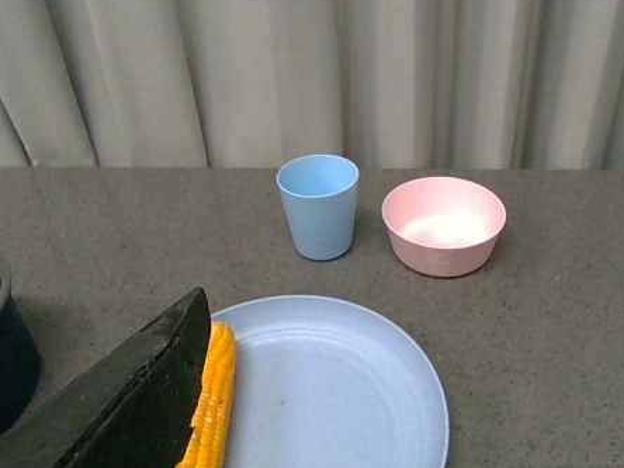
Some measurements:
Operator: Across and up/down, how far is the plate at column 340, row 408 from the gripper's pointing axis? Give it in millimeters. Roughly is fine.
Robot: Left 39 mm, down 272 mm
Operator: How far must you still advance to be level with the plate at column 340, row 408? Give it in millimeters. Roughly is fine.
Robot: 186 mm
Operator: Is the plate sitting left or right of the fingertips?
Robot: Left
